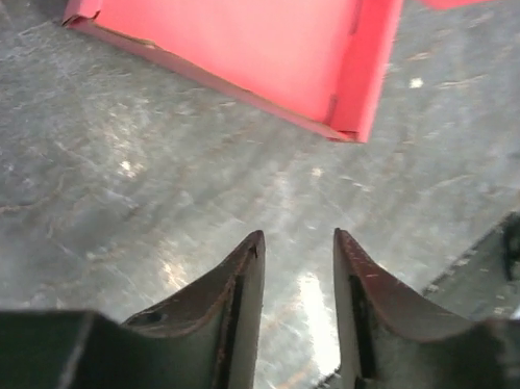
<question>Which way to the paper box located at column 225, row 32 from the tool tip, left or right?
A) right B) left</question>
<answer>B) left</answer>
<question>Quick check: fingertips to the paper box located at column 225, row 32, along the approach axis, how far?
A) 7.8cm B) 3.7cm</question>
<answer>A) 7.8cm</answer>
